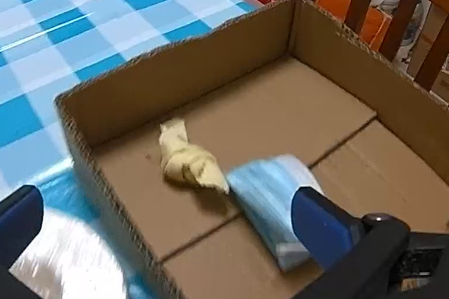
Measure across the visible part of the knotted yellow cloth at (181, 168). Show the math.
Actual span ≈ 3.5 cm
Edge pixels: (169, 179), (204, 149)
Span in the image = √((204 − 169)² + (179 − 149)²) = 46 px
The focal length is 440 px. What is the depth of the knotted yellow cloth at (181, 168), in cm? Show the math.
Depth = focal length × actual span / span in the image = 440 × 3.5 / 46 = 33.5 cm
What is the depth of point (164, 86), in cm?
37.5
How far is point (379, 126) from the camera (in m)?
0.368
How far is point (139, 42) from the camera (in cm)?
49.6
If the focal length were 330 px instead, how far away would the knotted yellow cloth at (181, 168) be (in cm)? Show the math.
Depth = focal length × actual span / span in the image = 330 × 3.5 / 46 = 25.1 cm
